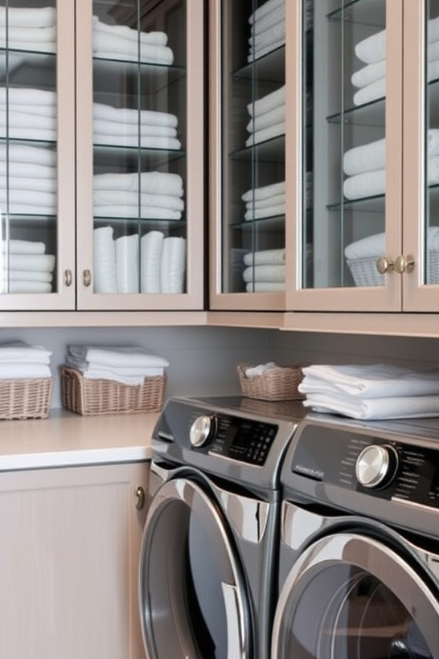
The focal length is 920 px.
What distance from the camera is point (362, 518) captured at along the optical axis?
1.56m

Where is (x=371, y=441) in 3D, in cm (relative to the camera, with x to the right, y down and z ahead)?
(27, 20, 163)

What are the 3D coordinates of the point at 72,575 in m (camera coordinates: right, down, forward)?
(-0.40, 0.67, 2.49)

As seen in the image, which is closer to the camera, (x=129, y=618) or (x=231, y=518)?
(x=231, y=518)

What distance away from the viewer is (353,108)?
206 centimetres

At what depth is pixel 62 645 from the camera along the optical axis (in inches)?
97.8

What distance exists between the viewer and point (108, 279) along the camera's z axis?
9.33 feet

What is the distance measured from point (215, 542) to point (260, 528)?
0.56 feet

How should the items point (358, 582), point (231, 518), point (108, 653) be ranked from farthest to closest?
point (108, 653) → point (231, 518) → point (358, 582)

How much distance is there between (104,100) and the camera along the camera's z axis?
284cm

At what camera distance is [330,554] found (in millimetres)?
1615

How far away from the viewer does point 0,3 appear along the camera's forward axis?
270 cm

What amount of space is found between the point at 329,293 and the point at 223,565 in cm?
66

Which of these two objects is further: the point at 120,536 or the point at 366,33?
the point at 120,536

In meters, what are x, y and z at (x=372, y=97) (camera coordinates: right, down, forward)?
(0.33, -0.49, 1.98)

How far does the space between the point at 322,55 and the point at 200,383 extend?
153cm

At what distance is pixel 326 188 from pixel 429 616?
1103 mm

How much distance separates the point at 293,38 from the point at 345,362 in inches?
41.5

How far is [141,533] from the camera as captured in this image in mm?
2573

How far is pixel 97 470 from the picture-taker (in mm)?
2503

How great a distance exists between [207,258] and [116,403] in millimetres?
577

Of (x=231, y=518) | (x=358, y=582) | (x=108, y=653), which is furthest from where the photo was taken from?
(x=108, y=653)

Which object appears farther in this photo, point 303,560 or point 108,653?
point 108,653
